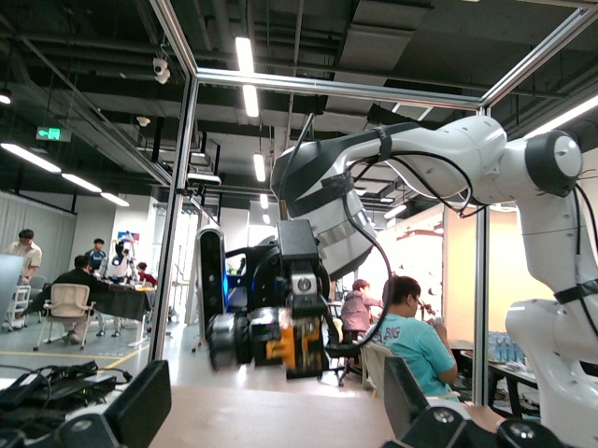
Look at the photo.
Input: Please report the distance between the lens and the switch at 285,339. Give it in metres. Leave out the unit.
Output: 0.272
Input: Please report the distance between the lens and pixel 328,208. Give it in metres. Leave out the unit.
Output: 0.427
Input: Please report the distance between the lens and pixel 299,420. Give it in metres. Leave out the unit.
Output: 1.059
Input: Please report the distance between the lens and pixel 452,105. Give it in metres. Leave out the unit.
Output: 1.388
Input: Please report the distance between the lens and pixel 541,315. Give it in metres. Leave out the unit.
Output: 0.668
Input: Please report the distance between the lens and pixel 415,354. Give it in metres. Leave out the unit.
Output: 1.666
